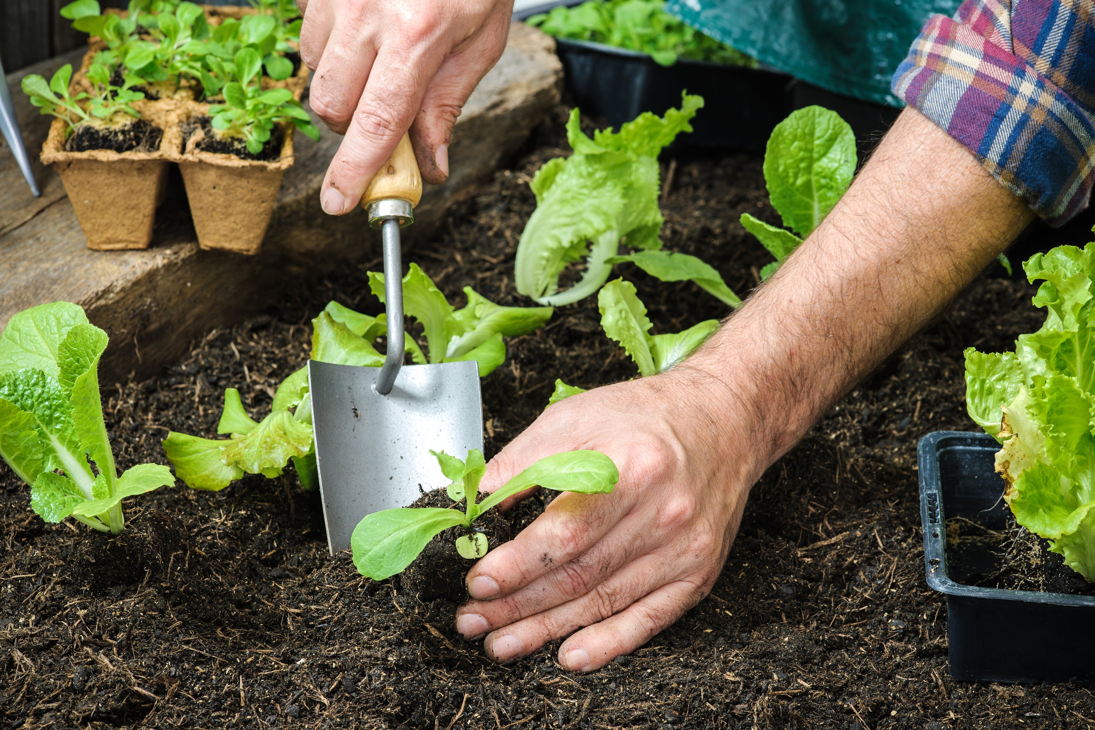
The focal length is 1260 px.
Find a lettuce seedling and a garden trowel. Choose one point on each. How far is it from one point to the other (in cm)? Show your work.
Lettuce seedling: at (341, 349), depth ≈ 66.7 cm
Garden trowel: at (390, 394), depth ≈ 64.4 cm
Gap in the image plane ≈ 3.7 cm
Depth gap = 66.7 - 64.4 = 2.3 cm
Straight-line distance = √(gap in the image plane² + depth gap²) = √(3.7² + 2.3²) = 4.4 cm
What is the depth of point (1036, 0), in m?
0.602
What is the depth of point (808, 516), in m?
0.659
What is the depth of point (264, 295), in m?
0.801
